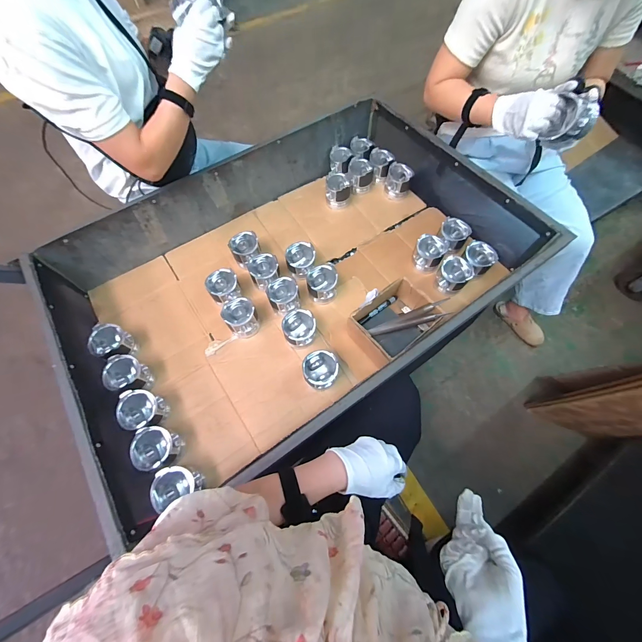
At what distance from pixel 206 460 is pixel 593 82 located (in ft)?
4.228

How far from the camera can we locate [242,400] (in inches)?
27.95

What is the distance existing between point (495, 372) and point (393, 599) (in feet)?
3.787

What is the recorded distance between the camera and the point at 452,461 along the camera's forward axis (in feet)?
3.375

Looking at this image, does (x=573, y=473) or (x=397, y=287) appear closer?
(x=397, y=287)

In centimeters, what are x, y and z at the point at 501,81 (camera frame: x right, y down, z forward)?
(44.0, -58.4, 70.0)

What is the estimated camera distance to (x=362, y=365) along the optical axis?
2.428ft

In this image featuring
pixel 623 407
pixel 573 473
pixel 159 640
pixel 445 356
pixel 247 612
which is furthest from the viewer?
pixel 445 356

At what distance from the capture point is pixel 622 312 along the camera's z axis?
1298mm

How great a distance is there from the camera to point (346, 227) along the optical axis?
948 millimetres

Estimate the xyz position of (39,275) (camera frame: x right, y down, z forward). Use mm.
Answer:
(-654, -107, 666)

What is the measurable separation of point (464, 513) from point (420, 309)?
0.431 meters

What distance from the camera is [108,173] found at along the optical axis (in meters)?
0.753

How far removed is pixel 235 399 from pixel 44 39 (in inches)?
28.93

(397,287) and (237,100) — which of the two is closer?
(397,287)

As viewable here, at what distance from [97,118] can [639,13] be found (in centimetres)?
113.1

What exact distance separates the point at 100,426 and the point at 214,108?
2.406 m

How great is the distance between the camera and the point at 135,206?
0.751m

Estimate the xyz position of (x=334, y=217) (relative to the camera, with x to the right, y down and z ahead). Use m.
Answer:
(0.045, -0.343, 0.954)

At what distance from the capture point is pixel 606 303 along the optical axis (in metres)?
1.284

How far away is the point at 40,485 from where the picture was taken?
1.073 m

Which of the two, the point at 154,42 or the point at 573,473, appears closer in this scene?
the point at 154,42

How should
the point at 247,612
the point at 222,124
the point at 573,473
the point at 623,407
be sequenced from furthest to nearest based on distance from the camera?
the point at 222,124
the point at 573,473
the point at 623,407
the point at 247,612
